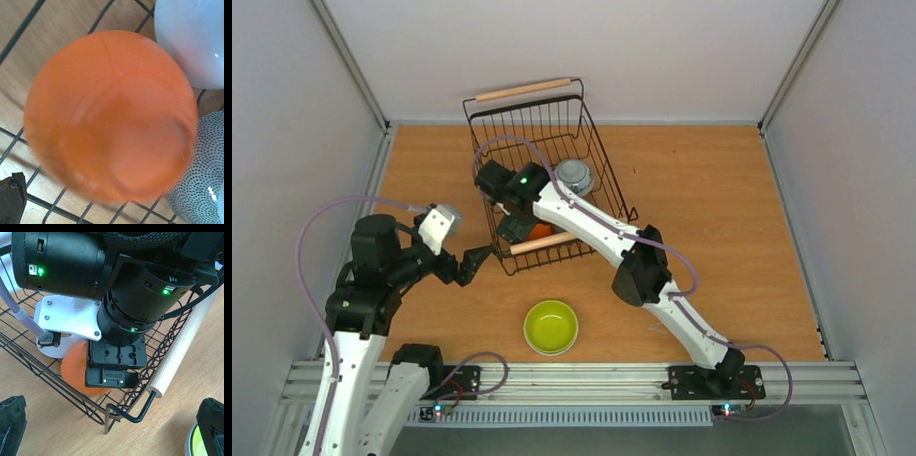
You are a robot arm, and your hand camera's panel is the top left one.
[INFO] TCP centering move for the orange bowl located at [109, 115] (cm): 1 left / 2 up
